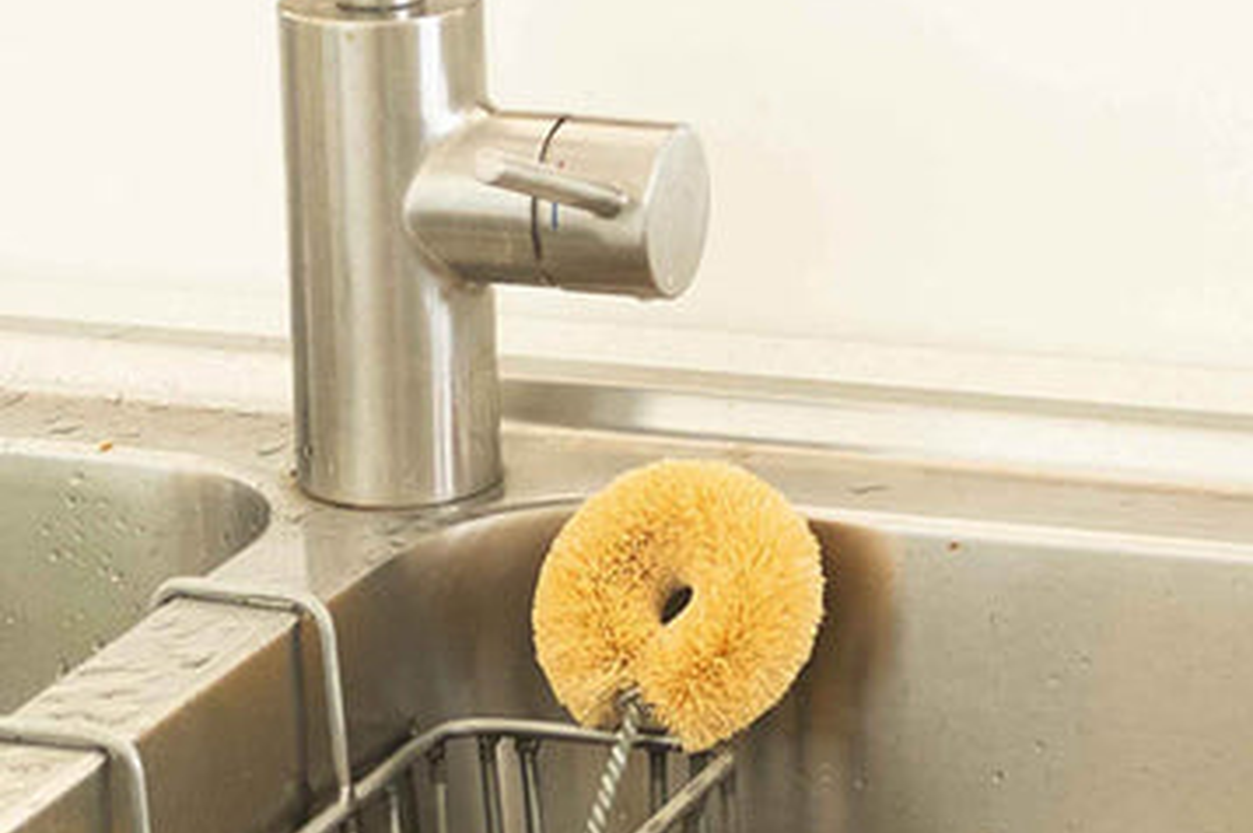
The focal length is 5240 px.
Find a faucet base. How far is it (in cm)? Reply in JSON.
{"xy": [372, 264], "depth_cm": 137.8}
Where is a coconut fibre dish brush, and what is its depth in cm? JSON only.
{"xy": [680, 603], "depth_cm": 138.6}
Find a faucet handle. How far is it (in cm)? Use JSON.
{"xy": [565, 204], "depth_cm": 135.0}
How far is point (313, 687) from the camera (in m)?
1.332
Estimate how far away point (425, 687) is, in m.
1.398
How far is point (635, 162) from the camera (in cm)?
135.3
